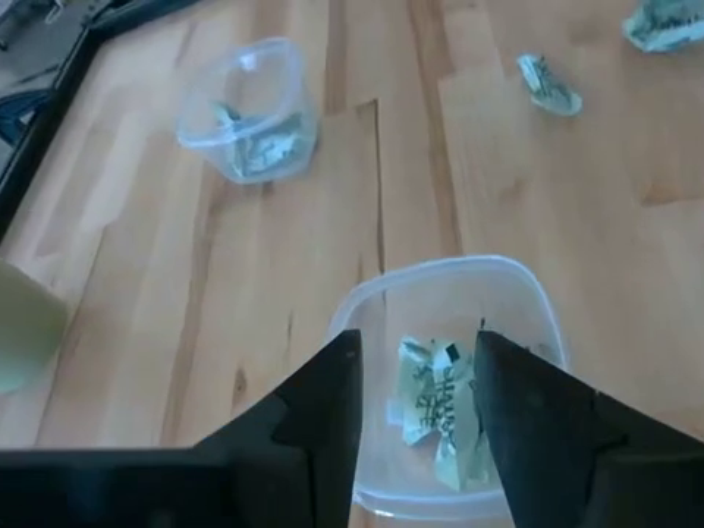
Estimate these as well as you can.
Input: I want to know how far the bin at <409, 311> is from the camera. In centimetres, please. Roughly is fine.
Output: Depth: 24 cm.
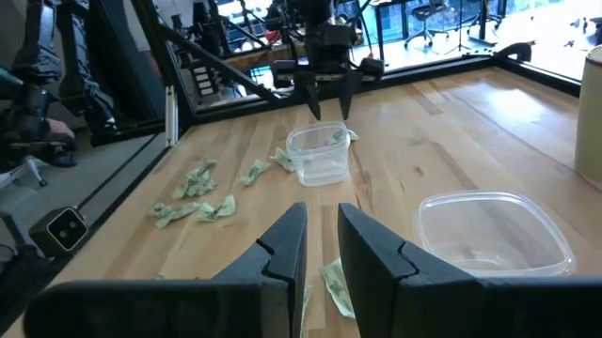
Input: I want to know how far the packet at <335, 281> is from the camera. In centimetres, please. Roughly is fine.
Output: Depth: 26 cm.
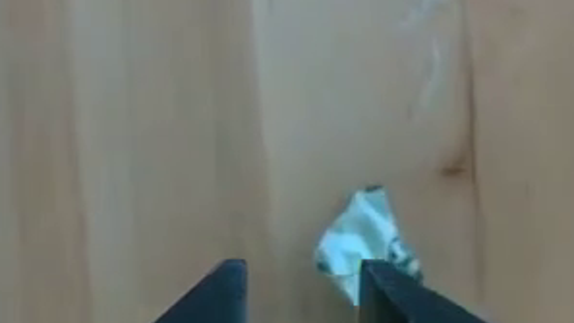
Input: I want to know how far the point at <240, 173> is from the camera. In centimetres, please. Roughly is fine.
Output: Depth: 14 cm.
